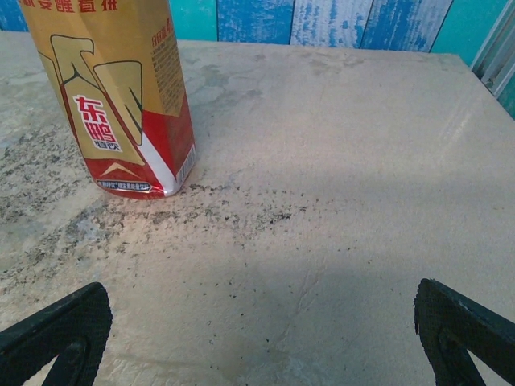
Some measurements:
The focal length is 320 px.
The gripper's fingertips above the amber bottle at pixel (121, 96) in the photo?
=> no
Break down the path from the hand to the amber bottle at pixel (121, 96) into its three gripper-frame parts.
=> 2.8in left, 1.6in up, 3.6in forward
